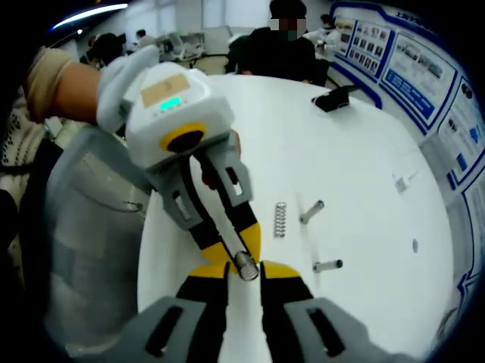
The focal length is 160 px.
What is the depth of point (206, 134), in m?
0.10
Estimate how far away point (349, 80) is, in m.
2.15
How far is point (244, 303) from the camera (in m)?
0.17
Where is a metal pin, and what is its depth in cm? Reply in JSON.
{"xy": [319, 206], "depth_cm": 18.5}
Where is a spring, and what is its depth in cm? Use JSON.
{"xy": [280, 209], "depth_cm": 23.6}
